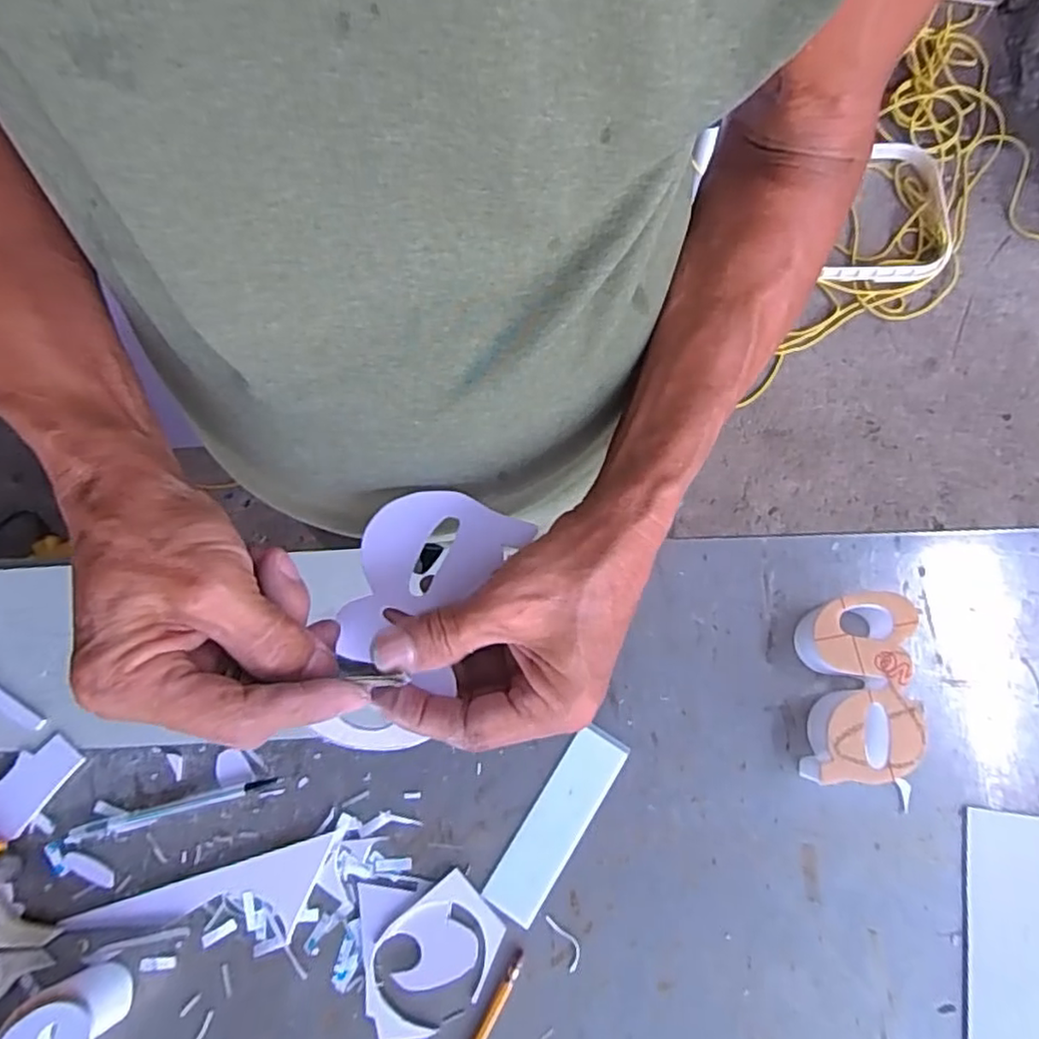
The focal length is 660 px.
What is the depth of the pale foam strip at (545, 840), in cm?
46.0
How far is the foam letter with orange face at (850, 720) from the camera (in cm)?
45.5
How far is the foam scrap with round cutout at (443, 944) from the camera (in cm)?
43.7
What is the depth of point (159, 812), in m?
0.465
